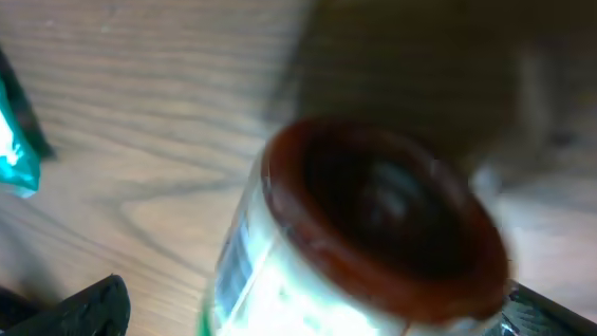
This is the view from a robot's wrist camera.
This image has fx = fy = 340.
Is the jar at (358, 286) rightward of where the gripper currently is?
Yes
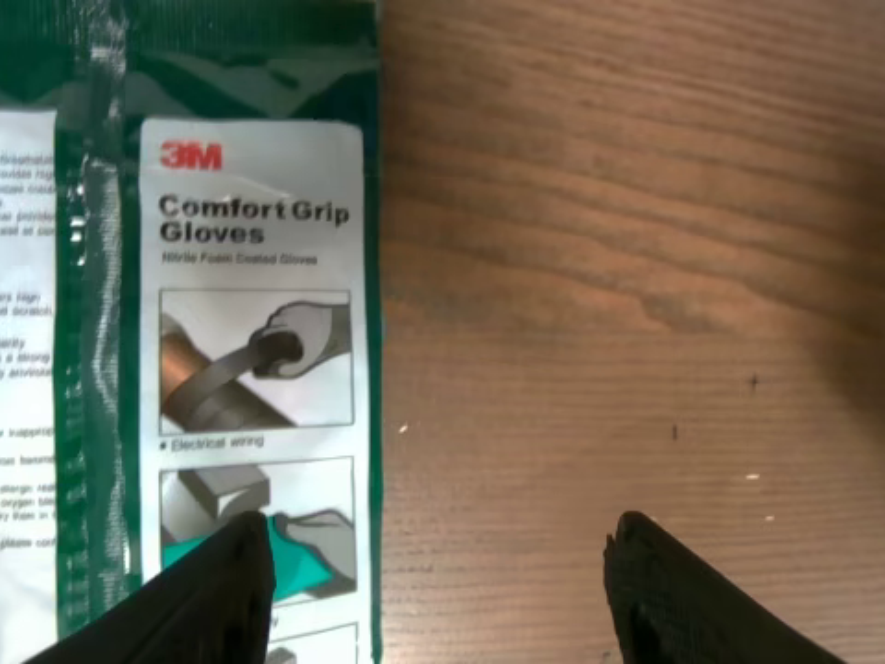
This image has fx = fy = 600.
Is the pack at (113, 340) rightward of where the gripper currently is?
No
